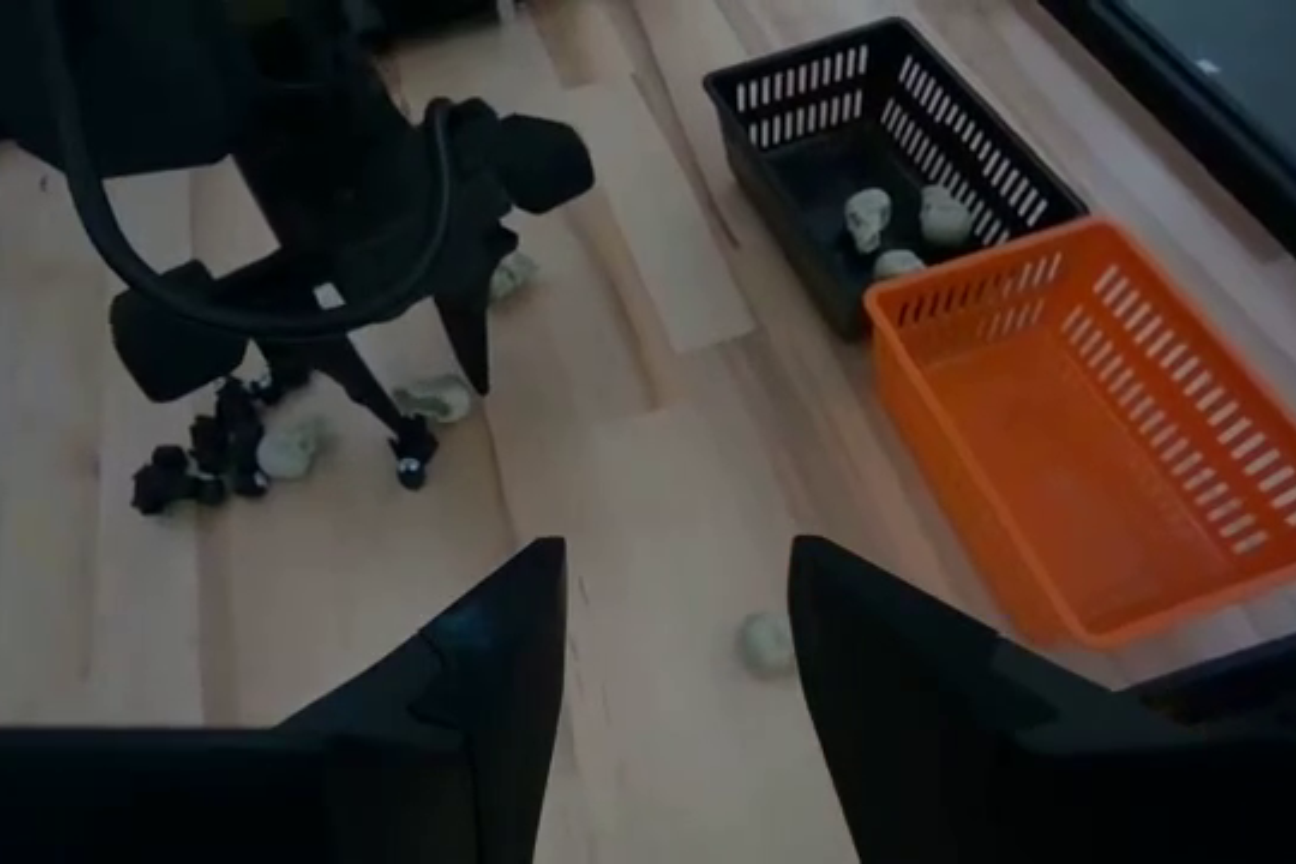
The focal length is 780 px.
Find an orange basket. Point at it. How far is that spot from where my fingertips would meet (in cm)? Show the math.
Where the fingertips would meet: at (673, 570), depth ≈ 10.9 cm
Orange basket: at (1146, 495), depth ≈ 31.5 cm
Forward = object depth - fingertip depth = 31.5 - 10.9 = 20.6 cm
Right of the fingertips ≈ 21.3 cm
Down from the fingertips ≈ 0.5 cm
Straight-line distance = √(forward² + right² + down²) = √(20.6² + 21.3² + 0.5²) = 29.6 cm
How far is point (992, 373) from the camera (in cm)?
34.9
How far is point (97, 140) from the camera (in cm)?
18.5
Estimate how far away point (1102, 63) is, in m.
0.444
